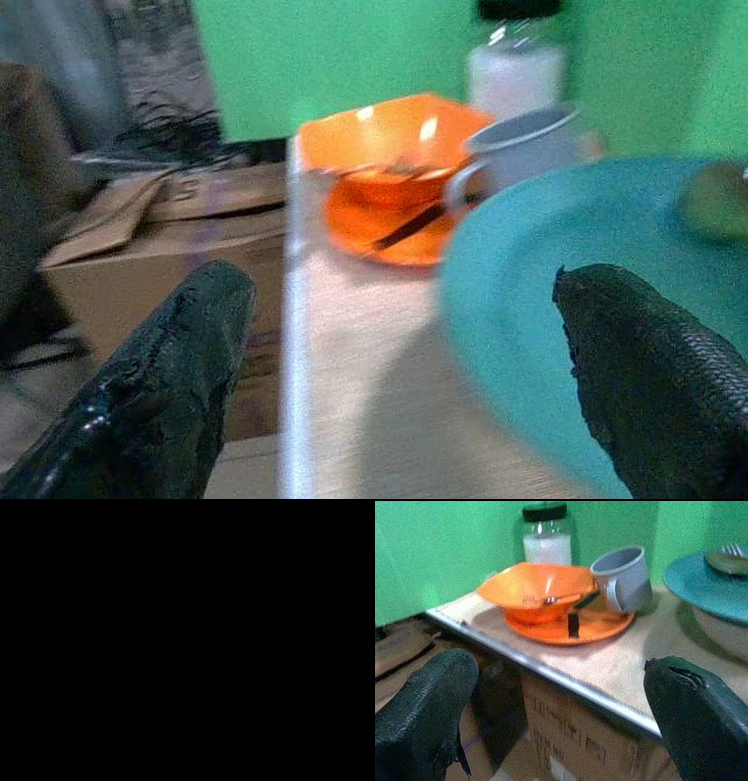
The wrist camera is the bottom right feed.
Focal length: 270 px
[request] Looking at the grey mug near (623, 577), how wide is it?
[reply] 7.3 cm
[request] Estimate depth: the grey mug near (623, 577).
[reply] 36.0 cm
[request] How much is the distance from the orange plate near (601, 625) to the grey mug near (623, 577)?
[reply] 7.3 cm
